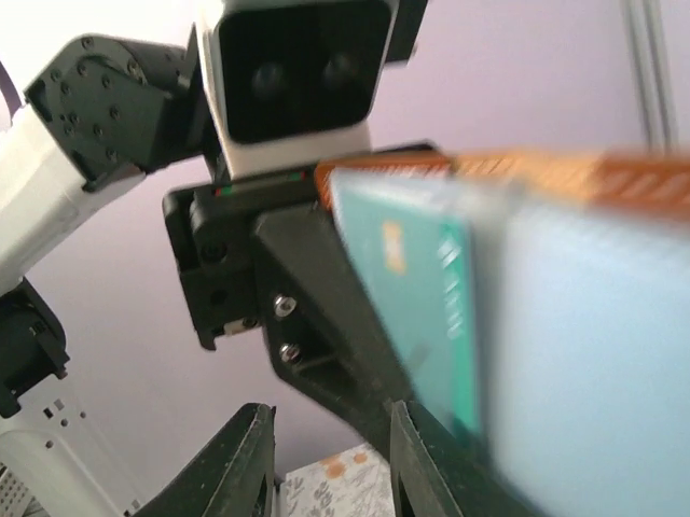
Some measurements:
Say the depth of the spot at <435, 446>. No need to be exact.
The estimated depth of the spot at <435, 446> from the camera is 7 cm.
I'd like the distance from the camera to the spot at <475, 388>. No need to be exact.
The spot at <475, 388> appears at a camera distance of 8 cm.
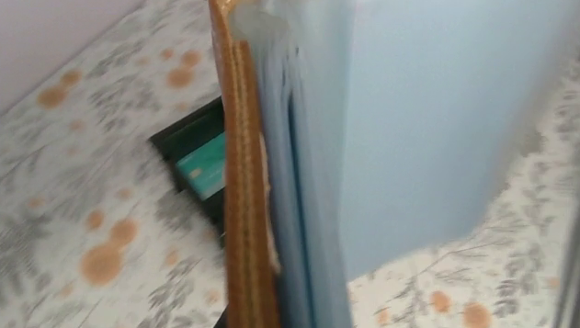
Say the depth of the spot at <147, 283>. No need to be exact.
The estimated depth of the spot at <147, 283> from the camera is 43 cm.
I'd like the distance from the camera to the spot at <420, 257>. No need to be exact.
The spot at <420, 257> appears at a camera distance of 46 cm.
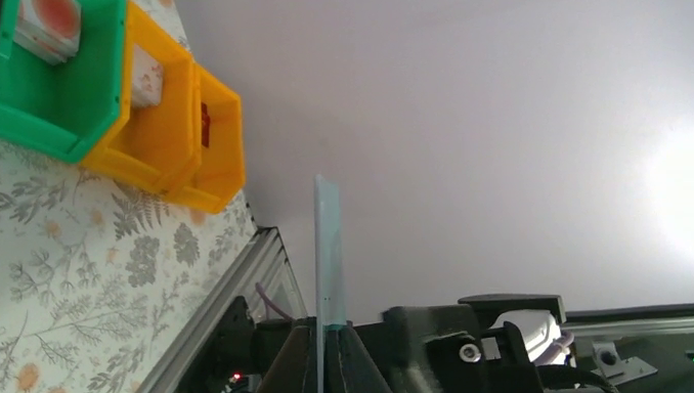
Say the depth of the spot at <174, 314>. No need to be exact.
The estimated depth of the spot at <174, 314> from the camera is 56 cm.
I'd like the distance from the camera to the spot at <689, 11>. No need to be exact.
The spot at <689, 11> appears at a camera distance of 65 cm.
